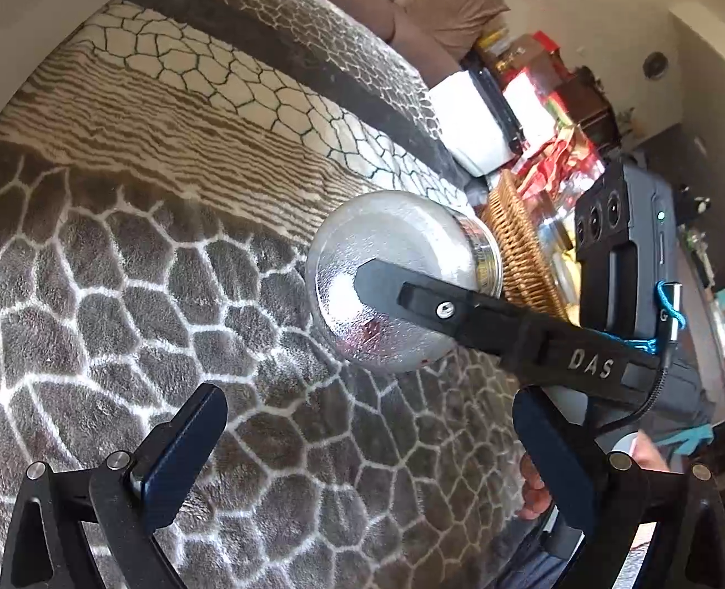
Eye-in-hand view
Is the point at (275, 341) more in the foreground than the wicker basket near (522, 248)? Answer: Yes.
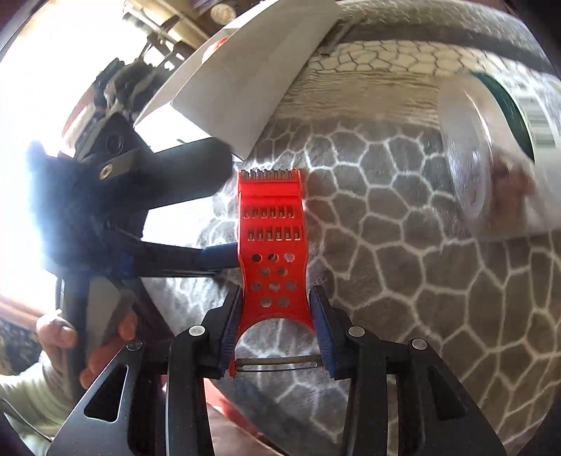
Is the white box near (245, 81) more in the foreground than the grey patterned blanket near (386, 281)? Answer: No.
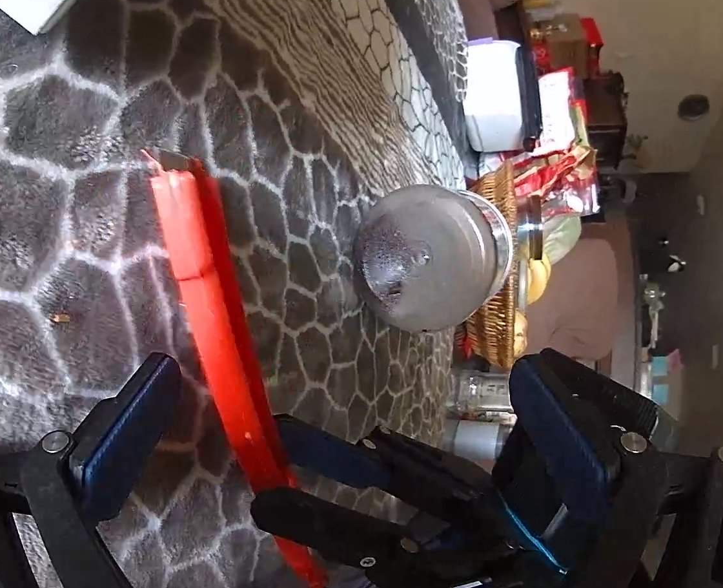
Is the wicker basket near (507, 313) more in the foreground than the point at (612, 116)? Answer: Yes.
